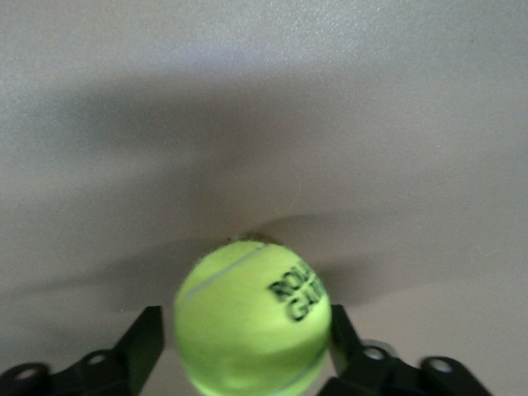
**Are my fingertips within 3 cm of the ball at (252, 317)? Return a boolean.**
false

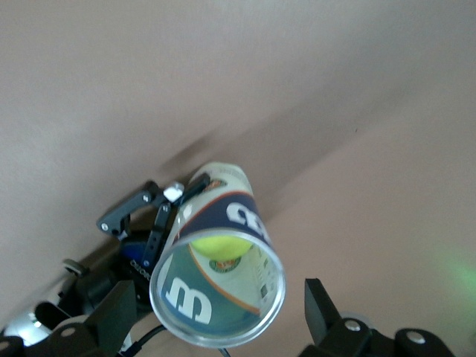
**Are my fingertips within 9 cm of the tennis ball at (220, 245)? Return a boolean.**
true

